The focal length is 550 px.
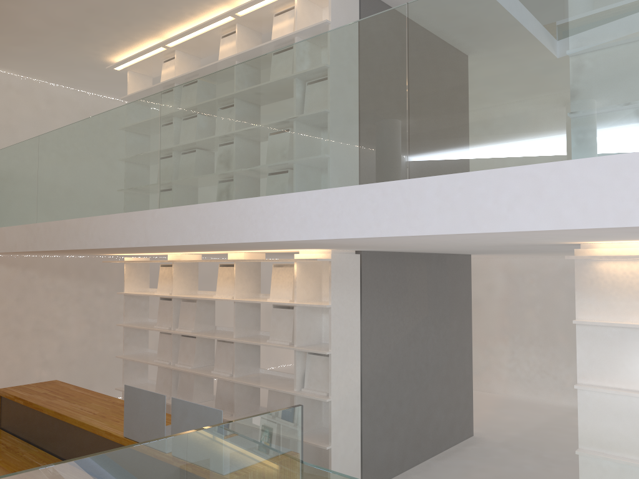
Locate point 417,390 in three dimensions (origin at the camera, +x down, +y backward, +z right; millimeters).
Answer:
(1309, -4787, 850)

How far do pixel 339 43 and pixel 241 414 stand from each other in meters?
3.29

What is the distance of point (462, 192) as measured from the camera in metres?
2.01

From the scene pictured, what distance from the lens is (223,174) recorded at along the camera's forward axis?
10.1 ft

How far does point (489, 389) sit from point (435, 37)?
622 cm

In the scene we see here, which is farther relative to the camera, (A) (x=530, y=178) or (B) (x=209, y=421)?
(B) (x=209, y=421)

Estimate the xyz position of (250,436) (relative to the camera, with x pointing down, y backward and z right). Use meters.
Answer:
(0.86, -2.43, -0.30)

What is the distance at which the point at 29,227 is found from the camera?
14.7 ft

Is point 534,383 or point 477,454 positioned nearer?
point 477,454

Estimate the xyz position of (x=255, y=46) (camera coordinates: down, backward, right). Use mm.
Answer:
(-1569, -4495, -520)

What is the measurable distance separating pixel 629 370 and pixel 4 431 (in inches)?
190

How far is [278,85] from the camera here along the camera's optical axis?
2.81 metres

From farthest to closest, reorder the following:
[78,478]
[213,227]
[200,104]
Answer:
1. [200,104]
2. [213,227]
3. [78,478]

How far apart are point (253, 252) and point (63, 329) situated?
3.28 metres

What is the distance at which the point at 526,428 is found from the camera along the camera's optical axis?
5807 mm

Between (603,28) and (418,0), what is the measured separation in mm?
761

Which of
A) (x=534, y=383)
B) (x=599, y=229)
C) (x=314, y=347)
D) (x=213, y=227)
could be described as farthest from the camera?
(x=534, y=383)

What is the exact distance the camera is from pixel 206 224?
117 inches

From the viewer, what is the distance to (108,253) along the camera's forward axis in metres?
5.24

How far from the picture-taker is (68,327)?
667cm

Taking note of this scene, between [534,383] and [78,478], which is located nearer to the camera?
[78,478]

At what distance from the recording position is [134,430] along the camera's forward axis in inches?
136

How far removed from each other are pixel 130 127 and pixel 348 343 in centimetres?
216
